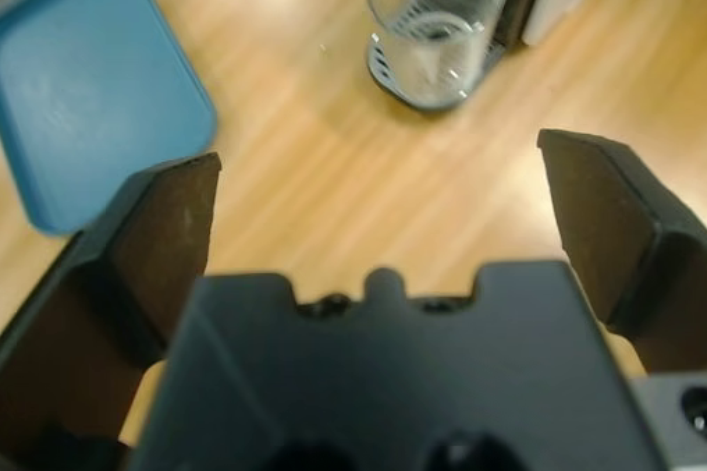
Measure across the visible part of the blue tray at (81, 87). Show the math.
Real size: about 17.0 cm
Opposite edges: (1, 142), (176, 40)
Size in pixels = sqrt((176 - 1)^2 + (142 - 40)^2) = 203 px
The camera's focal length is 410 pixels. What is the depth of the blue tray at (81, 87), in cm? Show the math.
Depth = focal length * real size / size in pixels = 410 * 17.0 / 203 = 34.3 cm
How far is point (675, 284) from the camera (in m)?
0.07
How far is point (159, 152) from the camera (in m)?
0.33
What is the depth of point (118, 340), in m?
0.08
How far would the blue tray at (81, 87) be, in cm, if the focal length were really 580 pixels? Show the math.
Depth = focal length * real size / size in pixels = 580 * 17.0 / 203 = 48.6 cm
